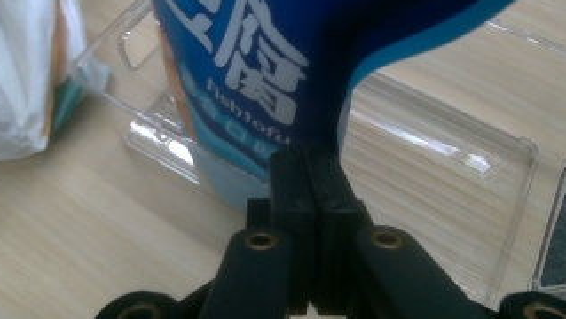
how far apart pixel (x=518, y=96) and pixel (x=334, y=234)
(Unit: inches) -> 11.0 inches.
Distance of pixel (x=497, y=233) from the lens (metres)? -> 0.251 metres.
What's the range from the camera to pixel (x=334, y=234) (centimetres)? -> 8.0 centimetres.
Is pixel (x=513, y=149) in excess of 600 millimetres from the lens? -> No.
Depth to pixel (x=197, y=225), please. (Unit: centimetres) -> 23.9 centimetres.
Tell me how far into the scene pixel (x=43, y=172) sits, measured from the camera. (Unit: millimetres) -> 245 millimetres.
